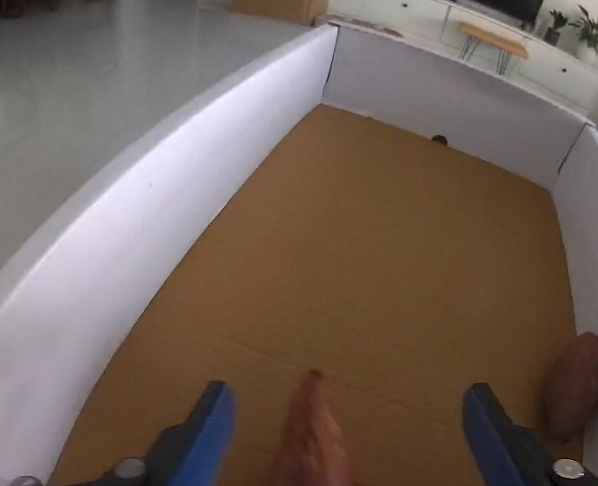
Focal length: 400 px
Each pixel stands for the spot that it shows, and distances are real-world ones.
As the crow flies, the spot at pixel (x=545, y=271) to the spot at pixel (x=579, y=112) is 274.6 cm.
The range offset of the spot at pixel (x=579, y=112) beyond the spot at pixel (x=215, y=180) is 193.3 cm.
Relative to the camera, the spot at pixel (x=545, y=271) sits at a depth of 28.7 cm.
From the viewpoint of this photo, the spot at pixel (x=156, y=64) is 189.6 cm away.
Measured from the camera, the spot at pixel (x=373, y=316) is 23.6 cm away.
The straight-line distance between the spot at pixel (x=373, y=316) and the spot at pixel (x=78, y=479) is 19.0 cm.
